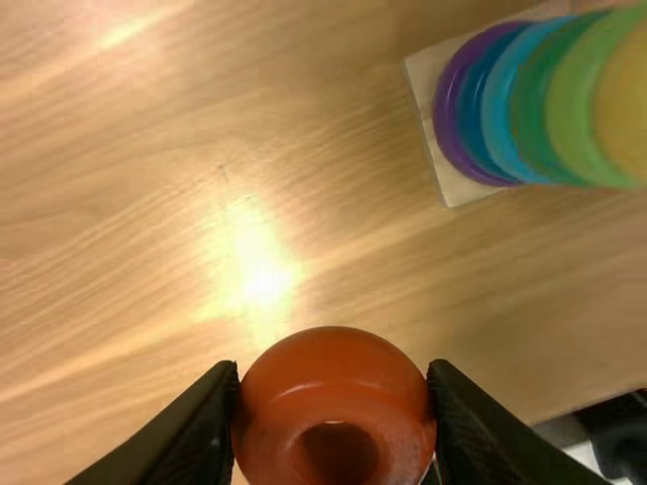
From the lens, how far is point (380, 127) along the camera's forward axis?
22.6 cm

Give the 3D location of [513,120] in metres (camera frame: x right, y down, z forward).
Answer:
(0.067, -0.043, 0.141)

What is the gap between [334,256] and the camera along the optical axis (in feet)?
0.816

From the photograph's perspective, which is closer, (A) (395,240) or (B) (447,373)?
(B) (447,373)

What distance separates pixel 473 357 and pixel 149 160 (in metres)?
0.245

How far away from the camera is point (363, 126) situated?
0.226 m

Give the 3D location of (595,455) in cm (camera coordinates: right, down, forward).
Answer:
(20.9, 16.7, 30.4)

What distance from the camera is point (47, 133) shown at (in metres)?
0.223

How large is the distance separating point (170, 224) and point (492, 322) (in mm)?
218

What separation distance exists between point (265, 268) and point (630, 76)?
0.200 m

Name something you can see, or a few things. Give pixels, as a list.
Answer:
- orange ring (389,399)

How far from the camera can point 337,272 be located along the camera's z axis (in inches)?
9.91

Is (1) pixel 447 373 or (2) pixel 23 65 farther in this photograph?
(2) pixel 23 65

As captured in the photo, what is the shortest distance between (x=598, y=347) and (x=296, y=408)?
10.82 inches

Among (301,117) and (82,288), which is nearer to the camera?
(301,117)

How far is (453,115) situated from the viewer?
0.182m

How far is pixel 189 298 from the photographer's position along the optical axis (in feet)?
0.837

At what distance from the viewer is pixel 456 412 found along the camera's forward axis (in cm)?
6.4
